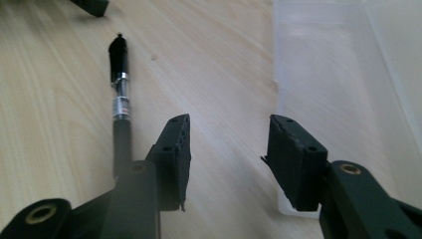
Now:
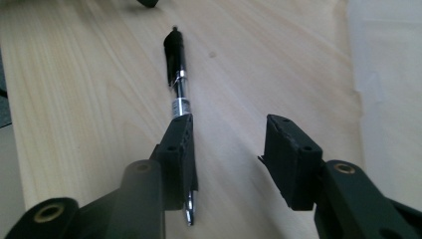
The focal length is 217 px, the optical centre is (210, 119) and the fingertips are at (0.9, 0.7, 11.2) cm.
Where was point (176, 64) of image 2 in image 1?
[118, 67]
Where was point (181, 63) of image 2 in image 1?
[123, 66]
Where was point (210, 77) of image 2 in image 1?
[151, 77]
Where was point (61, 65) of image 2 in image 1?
[9, 73]
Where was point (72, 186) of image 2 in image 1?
[17, 184]
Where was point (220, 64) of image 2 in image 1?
[160, 65]
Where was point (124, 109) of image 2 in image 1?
[71, 110]
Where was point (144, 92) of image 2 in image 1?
[90, 94]
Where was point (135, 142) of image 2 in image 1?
[80, 140]
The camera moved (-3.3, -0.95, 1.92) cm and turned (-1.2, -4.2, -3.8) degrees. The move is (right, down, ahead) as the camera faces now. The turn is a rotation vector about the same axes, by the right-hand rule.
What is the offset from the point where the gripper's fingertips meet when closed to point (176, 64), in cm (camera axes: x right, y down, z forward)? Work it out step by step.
Same point in image 1: (118, 67)
Lens distortion: small
With the camera's turn undone = (118, 67) rotated by (1.2, 4.2, 3.8) degrees = (139, 58)
Shift in x = 139 - 176 = -37 px
Pixels from centre = 139 - 210 = -71 px
Depth = (focal length * move right - pixels from centre * move ahead) / shift = (217 * (-3.3) - (-71) * 1.92) / (-37) = (-716.1 - (-136.32)) / (-37) = -579.78 / (-37) = 15.7 cm
Right of the camera = (x - centre x) * depth / focal length = (176 - 210) * 15.7 / 217 = -2.5 cm
Down from the camera = (y - centre y) * depth / focal length = (64 - 119) * 15.7 / 217 = -4.0 cm
Offset = (right, down, depth) - fingertips = (-2.5, -4.0, 15.7) - (0.9, 0.7, 11.2) = (-3.4, -4.7, 4.5) cm
Would the fingertips close on that exact spot? no
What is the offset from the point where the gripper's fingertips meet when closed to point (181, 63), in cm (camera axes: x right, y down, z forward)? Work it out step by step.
Same point in image 1: (123, 66)
Lens distortion: small
With the camera's turn undone = (123, 66) rotated by (1.2, 4.2, 3.8) degrees = (144, 58)
Shift in x = 144 - 181 = -37 px
Pixels from centre = 144 - 210 = -66 px
Depth = (focal length * move right - pixels from centre * move ahead) / shift = (217 * (-3.3) - (-66) * 1.92) / (-37) = (-716.1 - (-126.72)) / (-37) = -589.38 / (-37) = 15.9 cm
Right of the camera = (x - centre x) * depth / focal length = (181 - 210) * 15.9 / 217 = -2.1 cm
Down from the camera = (y - centre y) * depth / focal length = (63 - 119) * 15.9 / 217 = -4.1 cm
Offset = (right, down, depth) - fingertips = (-2.1, -4.1, 15.9) - (0.9, 0.7, 11.2) = (-3.0, -4.8, 4.7) cm
Would the fingertips close on that exact spot? no
